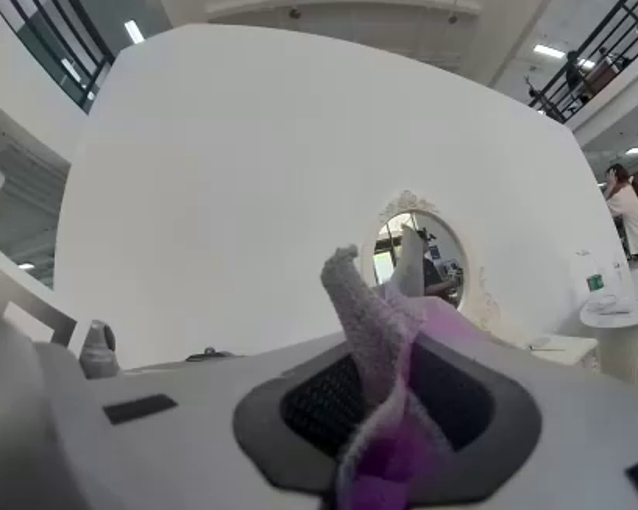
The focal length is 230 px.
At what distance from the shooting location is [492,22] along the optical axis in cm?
222.1

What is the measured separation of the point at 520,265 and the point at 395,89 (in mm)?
1272

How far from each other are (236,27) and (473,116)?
1.982 meters

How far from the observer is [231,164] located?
115.9 centimetres

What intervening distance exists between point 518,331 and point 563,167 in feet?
3.995

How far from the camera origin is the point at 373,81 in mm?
1187

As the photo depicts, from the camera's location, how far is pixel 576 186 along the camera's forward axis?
3.082 ft

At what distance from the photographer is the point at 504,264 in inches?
36.66

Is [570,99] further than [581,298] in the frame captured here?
Yes

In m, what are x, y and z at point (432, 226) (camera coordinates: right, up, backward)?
(0.550, 0.129, -1.050)

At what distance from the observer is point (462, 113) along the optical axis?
3.599 ft

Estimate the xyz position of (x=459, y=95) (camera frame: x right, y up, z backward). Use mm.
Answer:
(867, 1041, -1125)

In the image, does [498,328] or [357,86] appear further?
[357,86]

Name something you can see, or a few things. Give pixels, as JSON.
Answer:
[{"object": "mirror", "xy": [423, 256]}, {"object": "cloth", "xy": [376, 350]}]

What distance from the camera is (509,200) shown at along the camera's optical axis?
98.1 centimetres

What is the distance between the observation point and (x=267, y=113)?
120.1cm

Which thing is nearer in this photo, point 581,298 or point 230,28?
point 581,298

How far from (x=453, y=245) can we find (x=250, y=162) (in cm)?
108.9
